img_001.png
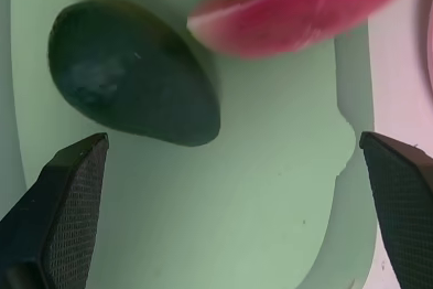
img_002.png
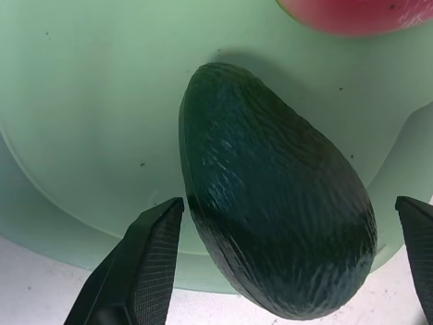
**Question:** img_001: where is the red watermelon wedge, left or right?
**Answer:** right

